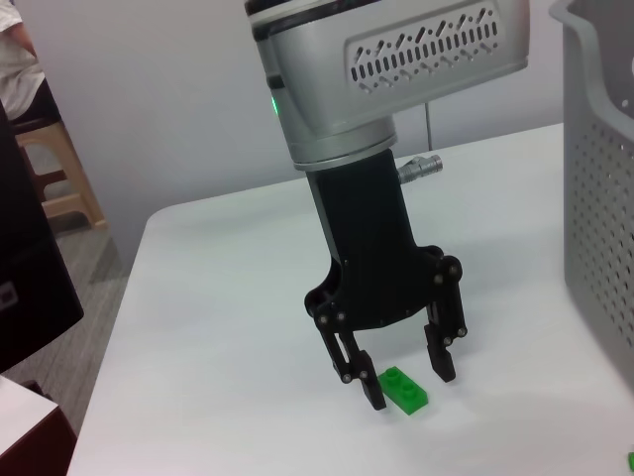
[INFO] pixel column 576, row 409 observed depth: 34.2cm
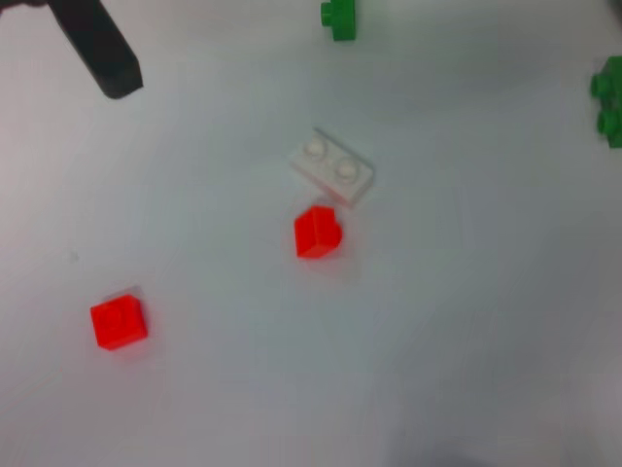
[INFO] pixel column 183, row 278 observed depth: 22.8cm
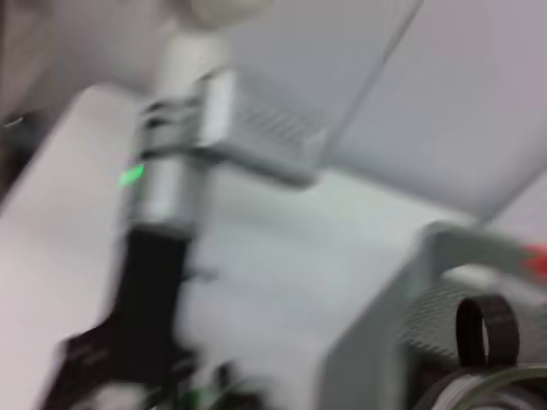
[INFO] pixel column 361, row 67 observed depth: 63.3cm
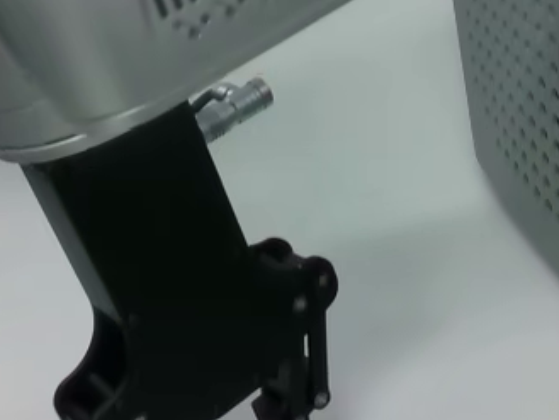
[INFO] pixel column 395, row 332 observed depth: 39.9cm
